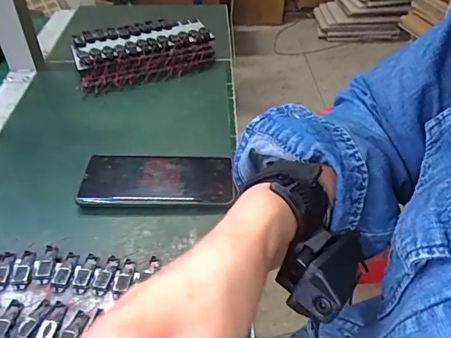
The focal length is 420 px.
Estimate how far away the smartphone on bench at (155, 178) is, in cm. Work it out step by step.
Endpoints: (80, 182), (233, 183)
Physical size ≈ 16.6 cm
Size in pixels = √((233 − 80)² + (183 − 182)²) = 153 px
Distance from the camera = focal length × physical size / size in pixels = 420 × 16.6 / 153 = 45.6 cm
